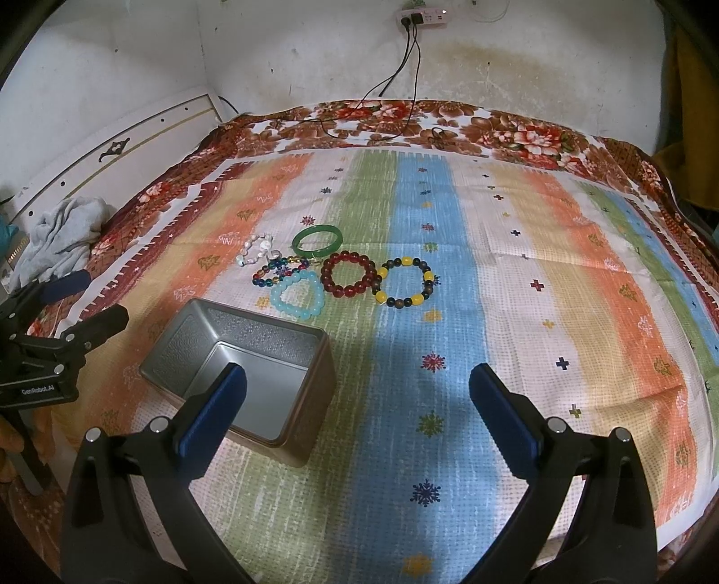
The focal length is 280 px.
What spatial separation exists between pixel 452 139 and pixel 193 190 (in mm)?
772

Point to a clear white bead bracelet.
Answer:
(255,251)

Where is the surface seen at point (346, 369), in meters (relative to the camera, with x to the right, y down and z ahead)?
(-0.012, 0.073, 0.251)

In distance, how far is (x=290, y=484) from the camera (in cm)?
17.1

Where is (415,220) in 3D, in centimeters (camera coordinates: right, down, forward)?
(8.9, -11.2, 42.2)

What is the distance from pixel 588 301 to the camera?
0.910 feet

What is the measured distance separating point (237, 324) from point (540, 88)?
1.237 metres

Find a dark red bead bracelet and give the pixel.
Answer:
(349, 274)

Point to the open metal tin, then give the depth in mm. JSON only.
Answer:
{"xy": [252, 359], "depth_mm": 256}

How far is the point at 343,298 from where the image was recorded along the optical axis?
12.37 inches

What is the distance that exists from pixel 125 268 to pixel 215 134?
2.668ft

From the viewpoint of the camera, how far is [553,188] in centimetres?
51.8

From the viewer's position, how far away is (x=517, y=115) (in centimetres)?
74.7

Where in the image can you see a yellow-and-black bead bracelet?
[405, 281]

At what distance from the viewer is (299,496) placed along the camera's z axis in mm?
165

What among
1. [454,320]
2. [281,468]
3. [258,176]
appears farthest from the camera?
[258,176]

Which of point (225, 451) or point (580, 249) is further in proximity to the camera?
point (580, 249)

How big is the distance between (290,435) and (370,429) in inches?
3.18

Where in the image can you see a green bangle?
(317, 239)

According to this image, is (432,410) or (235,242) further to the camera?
(235,242)

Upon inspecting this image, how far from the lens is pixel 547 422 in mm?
63

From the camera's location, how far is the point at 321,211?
1.501ft

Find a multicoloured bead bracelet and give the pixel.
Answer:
(275,270)
